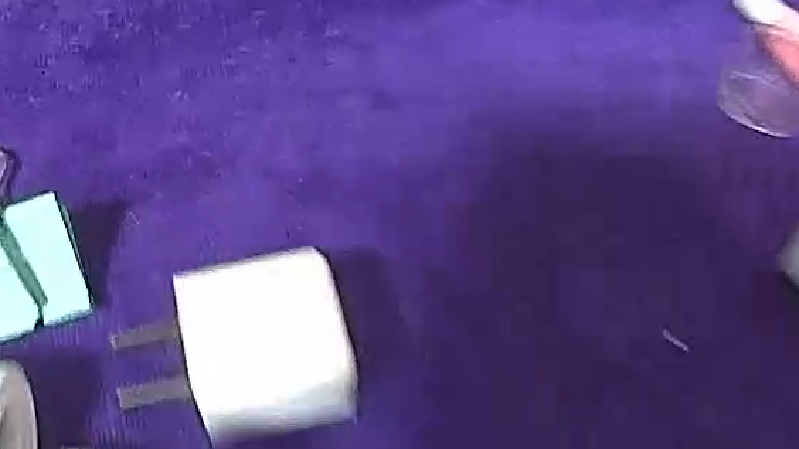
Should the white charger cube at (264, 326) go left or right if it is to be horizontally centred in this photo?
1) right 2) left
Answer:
1) right
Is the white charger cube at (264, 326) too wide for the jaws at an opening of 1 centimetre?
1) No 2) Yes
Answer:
2) Yes
